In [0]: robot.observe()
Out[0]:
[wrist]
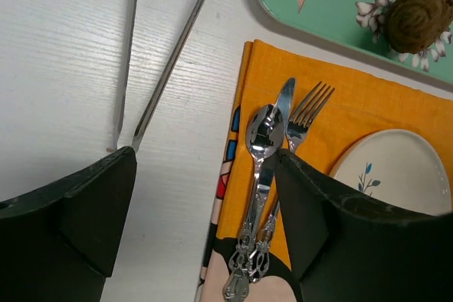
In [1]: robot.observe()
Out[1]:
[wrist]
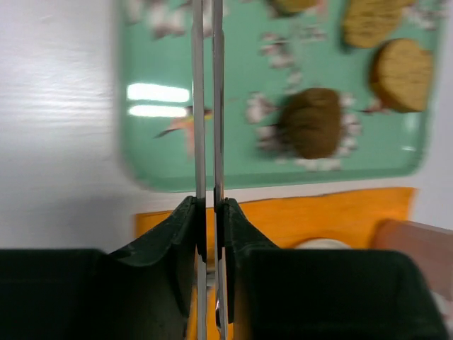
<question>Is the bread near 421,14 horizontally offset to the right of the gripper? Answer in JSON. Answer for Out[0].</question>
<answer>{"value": true}</answer>
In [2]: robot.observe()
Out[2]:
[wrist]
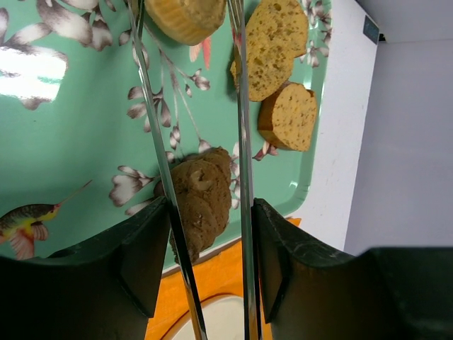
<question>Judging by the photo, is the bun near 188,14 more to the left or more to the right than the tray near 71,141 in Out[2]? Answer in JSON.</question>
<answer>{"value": "right"}</answer>
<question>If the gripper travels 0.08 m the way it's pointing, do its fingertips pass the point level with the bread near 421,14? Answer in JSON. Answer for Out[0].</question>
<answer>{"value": false}</answer>
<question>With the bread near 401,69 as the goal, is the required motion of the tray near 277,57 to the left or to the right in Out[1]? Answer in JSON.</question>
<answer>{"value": "right"}</answer>
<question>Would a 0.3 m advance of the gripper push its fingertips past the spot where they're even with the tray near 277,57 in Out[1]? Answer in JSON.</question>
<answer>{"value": true}</answer>
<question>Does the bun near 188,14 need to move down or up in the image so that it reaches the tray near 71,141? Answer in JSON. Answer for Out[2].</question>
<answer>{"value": "down"}</answer>
